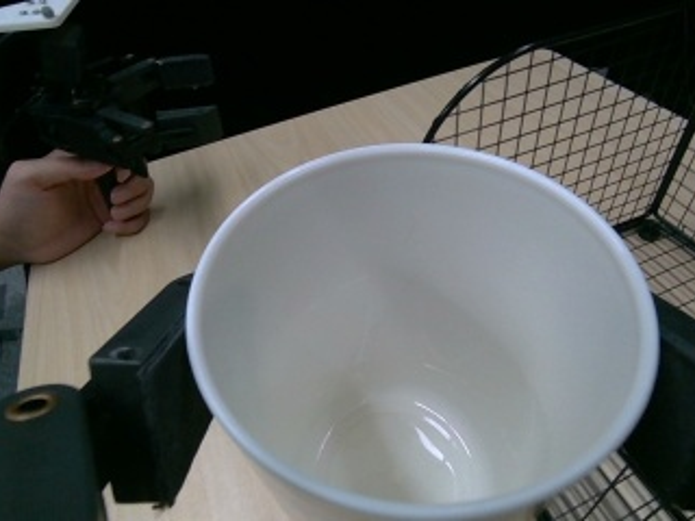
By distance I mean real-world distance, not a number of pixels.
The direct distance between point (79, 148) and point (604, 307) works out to 34.9 centimeters.
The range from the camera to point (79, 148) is 32.5 centimeters.
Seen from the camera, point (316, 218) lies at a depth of 8.7 centimeters.
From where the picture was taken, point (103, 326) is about 34.4 centimeters away.
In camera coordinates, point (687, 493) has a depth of 6.4 centimeters.
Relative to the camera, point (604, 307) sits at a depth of 6.9 centimeters.
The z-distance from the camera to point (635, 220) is 35.1 centimeters.
